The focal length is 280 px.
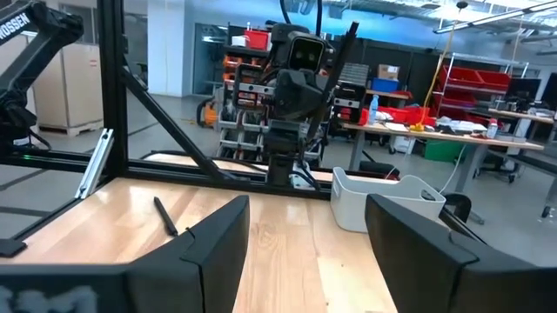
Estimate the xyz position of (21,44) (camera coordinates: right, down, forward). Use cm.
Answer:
(-253.7, -111.2, 273.5)

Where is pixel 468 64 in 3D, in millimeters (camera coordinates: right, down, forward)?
(3048, -1505, 4491)

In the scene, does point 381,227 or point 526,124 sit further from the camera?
point 526,124

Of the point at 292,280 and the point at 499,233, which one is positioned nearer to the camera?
the point at 292,280

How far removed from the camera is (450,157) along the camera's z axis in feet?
13.075

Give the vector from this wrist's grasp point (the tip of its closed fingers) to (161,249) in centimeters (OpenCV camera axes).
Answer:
(-3.7, 0.2, -4.6)

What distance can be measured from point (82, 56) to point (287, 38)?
12.594 feet

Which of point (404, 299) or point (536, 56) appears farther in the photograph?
point (536, 56)

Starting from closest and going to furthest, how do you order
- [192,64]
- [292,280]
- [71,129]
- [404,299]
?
[404,299], [292,280], [71,129], [192,64]

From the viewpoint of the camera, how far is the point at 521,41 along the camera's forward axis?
4641 millimetres

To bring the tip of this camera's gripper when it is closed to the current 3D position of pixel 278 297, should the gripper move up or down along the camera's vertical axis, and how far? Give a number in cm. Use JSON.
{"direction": "down", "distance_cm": 15.6}

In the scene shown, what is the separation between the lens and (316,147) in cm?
236.5

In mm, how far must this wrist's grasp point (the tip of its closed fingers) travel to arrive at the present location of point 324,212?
491

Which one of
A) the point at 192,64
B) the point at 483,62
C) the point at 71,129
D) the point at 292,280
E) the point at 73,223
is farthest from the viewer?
the point at 192,64

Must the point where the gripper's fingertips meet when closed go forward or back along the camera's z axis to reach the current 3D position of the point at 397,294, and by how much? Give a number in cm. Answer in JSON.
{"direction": "back", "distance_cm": 2.7}

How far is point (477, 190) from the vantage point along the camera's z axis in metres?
3.420

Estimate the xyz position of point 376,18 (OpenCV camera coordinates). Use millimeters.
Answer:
(1657, -2390, 4788)

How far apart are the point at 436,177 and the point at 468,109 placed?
110.5 centimetres

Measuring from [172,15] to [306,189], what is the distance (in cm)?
552.1

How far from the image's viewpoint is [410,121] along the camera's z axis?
2.447 meters

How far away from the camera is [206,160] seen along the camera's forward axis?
0.618 metres

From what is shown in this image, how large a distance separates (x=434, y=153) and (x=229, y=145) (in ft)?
10.380

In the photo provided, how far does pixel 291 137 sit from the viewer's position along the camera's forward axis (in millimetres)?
592

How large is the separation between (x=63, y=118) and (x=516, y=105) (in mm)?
5599

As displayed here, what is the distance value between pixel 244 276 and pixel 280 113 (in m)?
0.222

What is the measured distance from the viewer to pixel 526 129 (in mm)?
3479

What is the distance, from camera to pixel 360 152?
8.512 feet
